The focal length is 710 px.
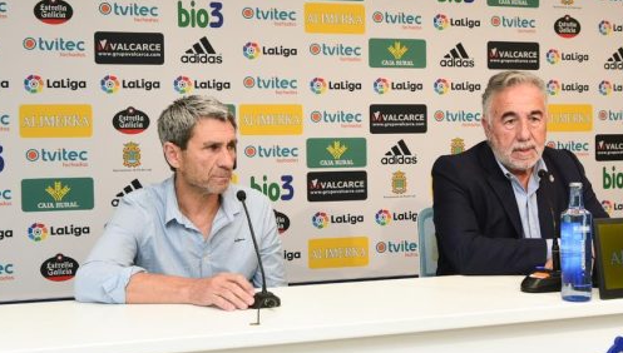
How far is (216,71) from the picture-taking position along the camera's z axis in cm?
377

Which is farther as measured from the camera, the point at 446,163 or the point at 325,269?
the point at 325,269

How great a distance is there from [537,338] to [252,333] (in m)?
0.64

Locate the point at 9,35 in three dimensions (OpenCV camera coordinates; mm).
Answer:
(-1481, -691, 3482)

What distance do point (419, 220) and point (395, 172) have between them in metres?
1.60

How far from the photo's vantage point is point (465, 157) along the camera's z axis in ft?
8.05

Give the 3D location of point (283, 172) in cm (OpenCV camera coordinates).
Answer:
(-15, -2, 388)

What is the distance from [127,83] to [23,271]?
108cm

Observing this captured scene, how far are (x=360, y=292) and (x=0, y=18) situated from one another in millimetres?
2592

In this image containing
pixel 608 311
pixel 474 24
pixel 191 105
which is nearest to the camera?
pixel 608 311

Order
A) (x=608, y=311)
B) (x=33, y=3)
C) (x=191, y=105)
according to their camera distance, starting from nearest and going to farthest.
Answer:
1. (x=608, y=311)
2. (x=191, y=105)
3. (x=33, y=3)

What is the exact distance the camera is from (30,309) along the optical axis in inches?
64.3

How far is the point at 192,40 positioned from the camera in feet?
12.3

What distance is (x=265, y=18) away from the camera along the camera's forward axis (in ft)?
12.6

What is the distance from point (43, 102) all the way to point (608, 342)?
288cm

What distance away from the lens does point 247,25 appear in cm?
382

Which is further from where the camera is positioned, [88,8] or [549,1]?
[549,1]

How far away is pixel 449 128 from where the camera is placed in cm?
414

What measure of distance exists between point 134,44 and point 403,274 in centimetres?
196

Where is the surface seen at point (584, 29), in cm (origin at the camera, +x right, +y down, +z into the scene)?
(170, -92, 438)

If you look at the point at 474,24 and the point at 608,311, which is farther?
the point at 474,24

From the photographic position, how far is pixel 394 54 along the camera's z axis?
404cm

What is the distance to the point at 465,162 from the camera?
2.42 m
